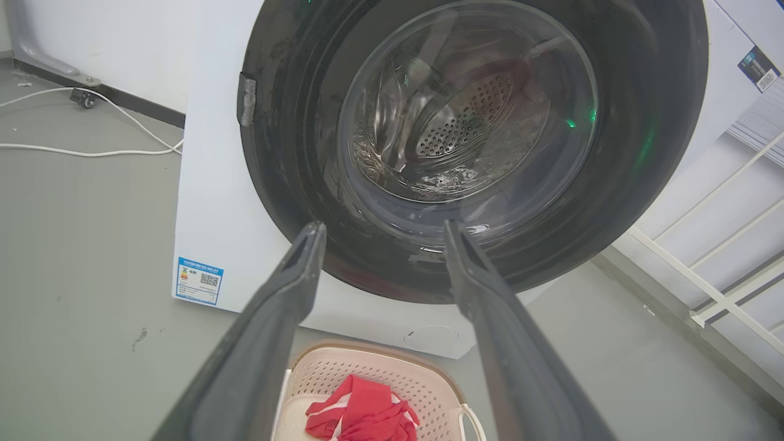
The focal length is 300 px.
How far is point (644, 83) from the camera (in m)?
0.304
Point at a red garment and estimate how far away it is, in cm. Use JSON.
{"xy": [363, 414], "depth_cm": 47.5}
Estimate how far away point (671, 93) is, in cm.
30.4
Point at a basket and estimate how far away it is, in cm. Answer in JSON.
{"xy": [333, 360], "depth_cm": 48.8}
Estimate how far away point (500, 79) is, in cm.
36.4
